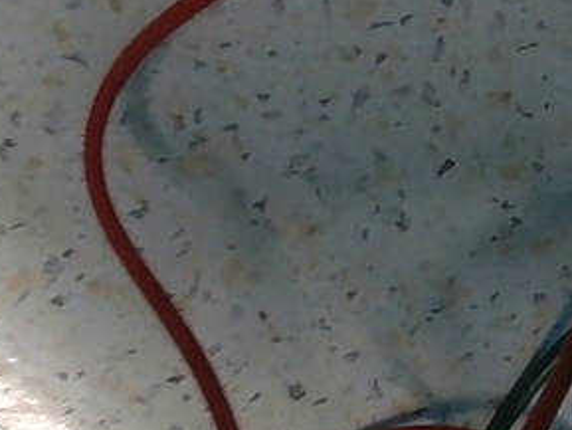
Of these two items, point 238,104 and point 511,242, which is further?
point 511,242

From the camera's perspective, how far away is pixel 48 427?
13.5 centimetres

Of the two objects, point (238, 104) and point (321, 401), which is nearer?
point (238, 104)

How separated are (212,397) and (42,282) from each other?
0.038m

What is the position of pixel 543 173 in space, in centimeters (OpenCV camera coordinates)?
(4.4, -0.7, 14.4)

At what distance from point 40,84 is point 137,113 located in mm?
16

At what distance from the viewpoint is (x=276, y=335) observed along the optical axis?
0.462 ft

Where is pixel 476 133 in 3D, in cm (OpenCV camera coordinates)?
(3.2, -1.4, 13.9)

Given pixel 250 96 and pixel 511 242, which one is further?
pixel 511 242

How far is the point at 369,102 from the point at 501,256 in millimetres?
39

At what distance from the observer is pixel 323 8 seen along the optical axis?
0.413 feet

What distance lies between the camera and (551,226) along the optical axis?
0.148 meters

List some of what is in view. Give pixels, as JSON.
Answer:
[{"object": "red cable", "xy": [95, 153]}]

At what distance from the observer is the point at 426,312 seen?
147 mm

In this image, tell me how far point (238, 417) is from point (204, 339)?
0.057 ft

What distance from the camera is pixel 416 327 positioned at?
0.147m

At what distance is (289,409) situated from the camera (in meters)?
0.146

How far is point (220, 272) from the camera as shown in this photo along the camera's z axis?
0.134 metres
